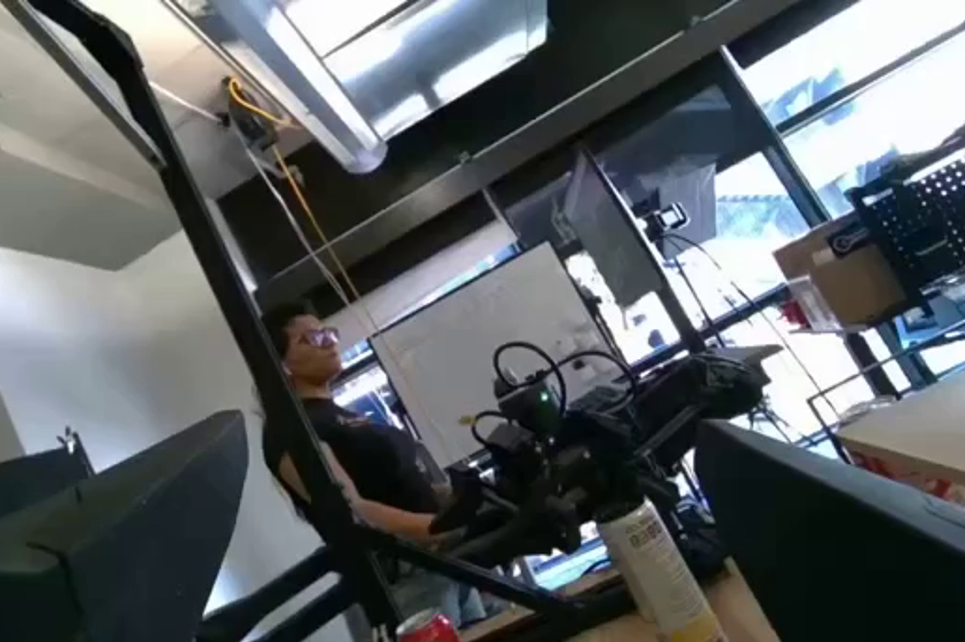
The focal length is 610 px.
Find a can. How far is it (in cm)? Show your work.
Location: (643, 551)
Edges: (639, 610), (693, 580)
Apparent size = sqrt((693 - 639)^2 + (610 - 580)^2) = 62 px
Actual size ≈ 5.6 cm
Distance from the camera = focal length * actual size / apparent size = 610 * 5.6 / 62 = 55.1 cm
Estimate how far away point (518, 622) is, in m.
0.759
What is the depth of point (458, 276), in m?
3.330
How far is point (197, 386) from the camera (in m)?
3.065
